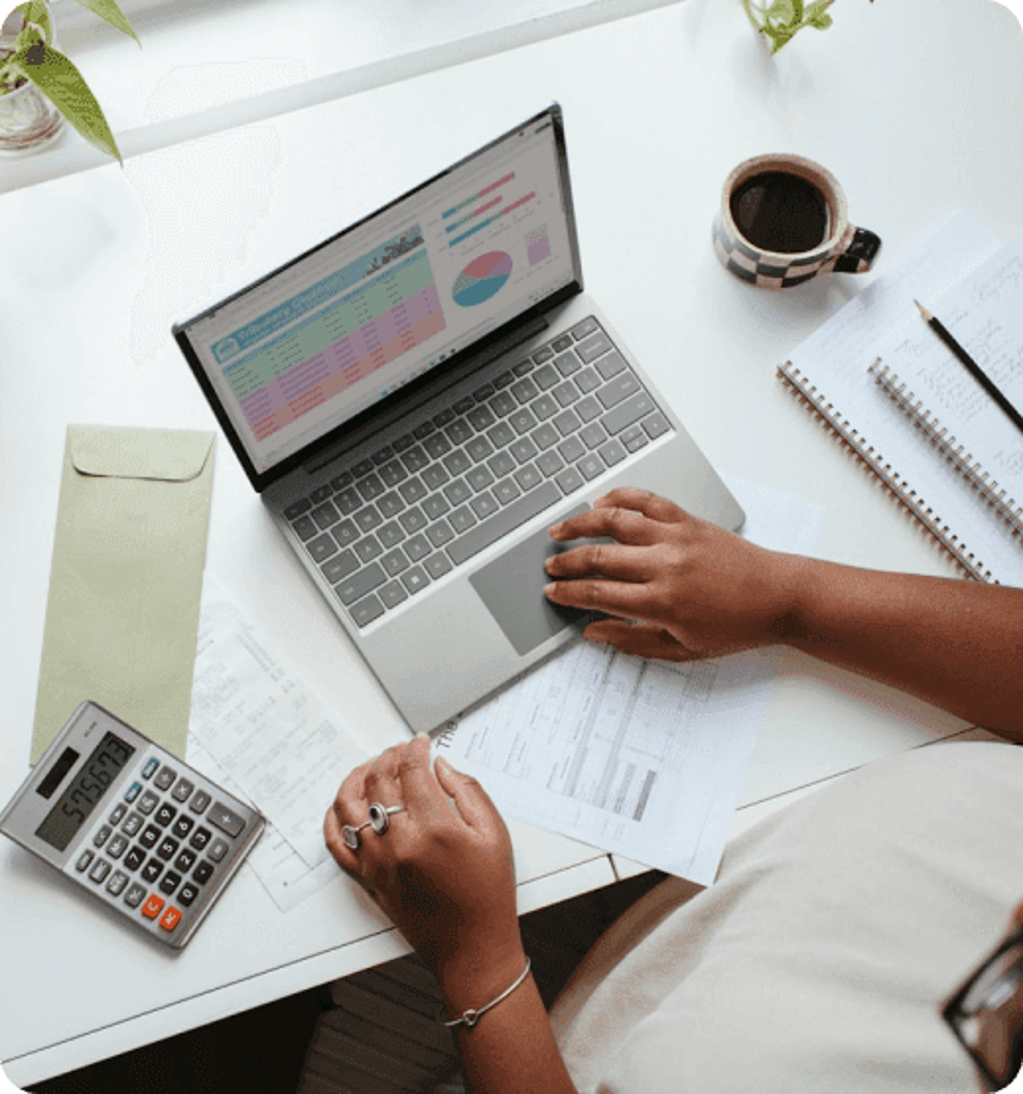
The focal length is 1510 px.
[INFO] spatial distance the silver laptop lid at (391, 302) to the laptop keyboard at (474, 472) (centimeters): 14.2
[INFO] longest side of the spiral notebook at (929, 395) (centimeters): 24.8
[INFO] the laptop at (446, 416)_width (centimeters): 31.4
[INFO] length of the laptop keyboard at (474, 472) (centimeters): 26.2
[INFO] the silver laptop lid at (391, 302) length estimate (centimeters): 28.2
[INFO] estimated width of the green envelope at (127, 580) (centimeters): 10.5
